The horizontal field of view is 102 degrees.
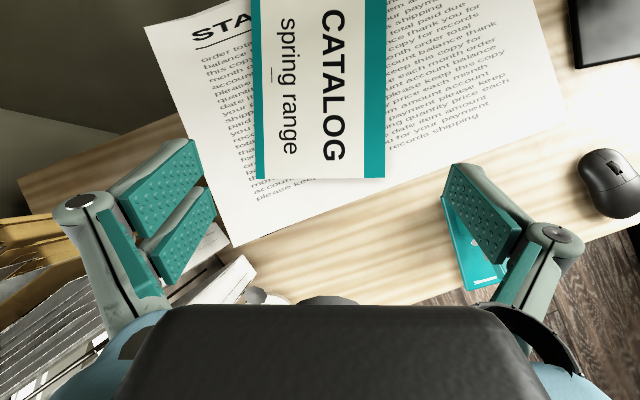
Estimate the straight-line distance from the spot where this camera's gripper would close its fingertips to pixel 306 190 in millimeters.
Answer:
97

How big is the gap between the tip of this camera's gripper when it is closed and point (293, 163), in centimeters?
9.6

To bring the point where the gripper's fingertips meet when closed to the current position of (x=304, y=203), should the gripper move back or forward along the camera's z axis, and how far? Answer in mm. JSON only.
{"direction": "forward", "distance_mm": 96}

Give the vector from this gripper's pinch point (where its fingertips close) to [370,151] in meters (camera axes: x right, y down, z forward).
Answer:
(0.040, -0.030, 0.088)

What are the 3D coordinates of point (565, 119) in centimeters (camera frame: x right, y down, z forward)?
(20.5, -6.7, 21.8)

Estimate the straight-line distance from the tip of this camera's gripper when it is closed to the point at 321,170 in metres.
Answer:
0.091

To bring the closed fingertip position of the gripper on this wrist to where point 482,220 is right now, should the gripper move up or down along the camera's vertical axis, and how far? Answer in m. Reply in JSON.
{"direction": "down", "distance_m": 0.019}

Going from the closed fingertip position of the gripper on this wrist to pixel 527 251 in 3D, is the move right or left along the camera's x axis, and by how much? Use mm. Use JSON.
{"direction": "right", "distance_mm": 60}

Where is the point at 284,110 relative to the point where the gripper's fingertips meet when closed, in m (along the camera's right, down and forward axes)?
(-0.033, -0.064, 0.086)

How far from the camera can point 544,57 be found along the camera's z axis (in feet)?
0.705

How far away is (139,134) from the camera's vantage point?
1.358ft

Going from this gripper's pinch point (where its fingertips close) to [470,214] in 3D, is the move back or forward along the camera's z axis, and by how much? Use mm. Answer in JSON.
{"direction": "back", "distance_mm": 22}

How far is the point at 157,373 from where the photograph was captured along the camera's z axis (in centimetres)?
1.9

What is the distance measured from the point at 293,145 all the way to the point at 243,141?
0.043 metres

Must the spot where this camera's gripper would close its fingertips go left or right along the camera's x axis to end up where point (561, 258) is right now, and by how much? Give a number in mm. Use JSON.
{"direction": "right", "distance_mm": 70}

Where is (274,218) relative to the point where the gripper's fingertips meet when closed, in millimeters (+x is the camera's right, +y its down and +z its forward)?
(-43, 27, 96)

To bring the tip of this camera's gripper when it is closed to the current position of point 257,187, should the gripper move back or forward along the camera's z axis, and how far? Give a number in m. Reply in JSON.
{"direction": "forward", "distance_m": 0.094}

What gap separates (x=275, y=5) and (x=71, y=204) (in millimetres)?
213

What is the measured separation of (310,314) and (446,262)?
1.493 ft

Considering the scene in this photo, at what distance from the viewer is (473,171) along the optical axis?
0.116 meters
